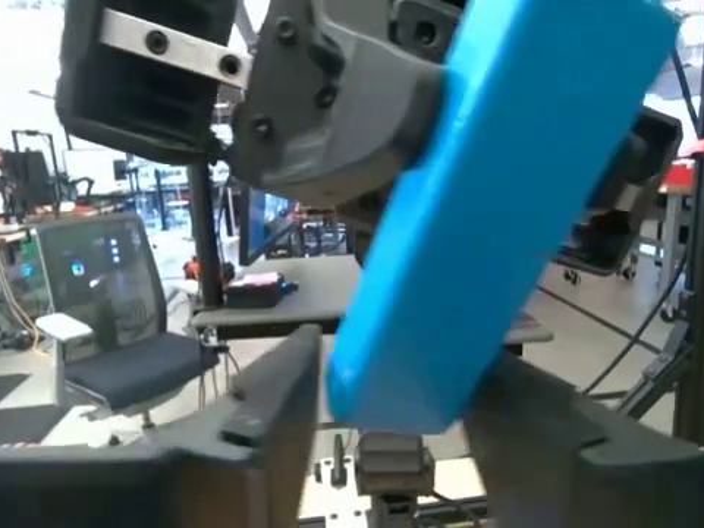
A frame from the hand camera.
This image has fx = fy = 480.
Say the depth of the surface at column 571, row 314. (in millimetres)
The surface at column 571, row 314 sits 3730 mm from the camera.
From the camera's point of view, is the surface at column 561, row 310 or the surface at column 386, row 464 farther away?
Between the surface at column 386, row 464 and the surface at column 561, row 310, the object deeper in the scene is the surface at column 561, row 310.
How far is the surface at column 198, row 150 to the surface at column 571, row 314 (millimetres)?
The actual distance between the surface at column 198, row 150 and the surface at column 571, row 314 is close to 4022 mm.
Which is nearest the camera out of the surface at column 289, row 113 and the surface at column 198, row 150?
When the surface at column 289, row 113 and the surface at column 198, row 150 are compared by distance to the camera, the closer is the surface at column 289, row 113.
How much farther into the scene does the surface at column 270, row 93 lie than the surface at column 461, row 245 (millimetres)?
Measured from the camera, the surface at column 270, row 93 sits behind the surface at column 461, row 245 by 53 mm.
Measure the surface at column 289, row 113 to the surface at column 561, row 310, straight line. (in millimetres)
The real-world distance between the surface at column 289, row 113 and the surface at column 561, row 310 is approximately 4125 mm.
